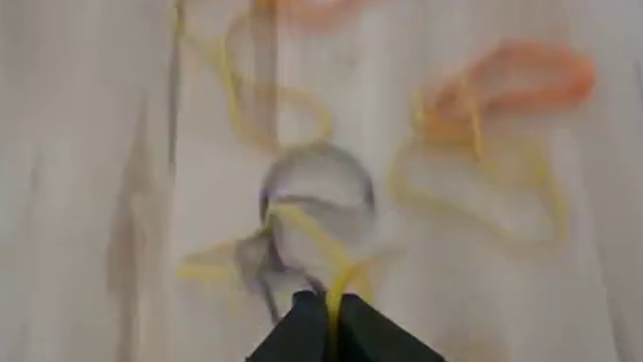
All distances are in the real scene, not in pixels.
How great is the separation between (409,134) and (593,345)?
11.2 cm

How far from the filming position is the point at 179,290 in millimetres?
197

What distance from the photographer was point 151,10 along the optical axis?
0.243 metres

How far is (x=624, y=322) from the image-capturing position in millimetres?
212

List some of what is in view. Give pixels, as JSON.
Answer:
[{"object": "yellow rubber band", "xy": [335, 306]}]

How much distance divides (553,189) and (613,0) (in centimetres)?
10.9

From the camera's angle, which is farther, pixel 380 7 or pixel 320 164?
pixel 380 7

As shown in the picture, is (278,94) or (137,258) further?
(278,94)

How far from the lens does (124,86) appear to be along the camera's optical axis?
0.227 meters

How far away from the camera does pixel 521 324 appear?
0.207 metres

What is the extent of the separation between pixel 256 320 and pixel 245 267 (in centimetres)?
2.1

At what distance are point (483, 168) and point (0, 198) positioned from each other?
0.202 metres

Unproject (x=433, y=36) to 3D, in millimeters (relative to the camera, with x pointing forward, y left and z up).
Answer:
(253, -51, 67)

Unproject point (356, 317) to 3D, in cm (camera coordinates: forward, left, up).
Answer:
(9.1, -0.6, -2.4)

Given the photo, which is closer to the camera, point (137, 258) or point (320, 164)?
point (137, 258)

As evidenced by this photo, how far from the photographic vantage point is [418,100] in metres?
0.240

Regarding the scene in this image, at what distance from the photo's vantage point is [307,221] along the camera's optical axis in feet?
0.700

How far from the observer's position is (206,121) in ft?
0.739
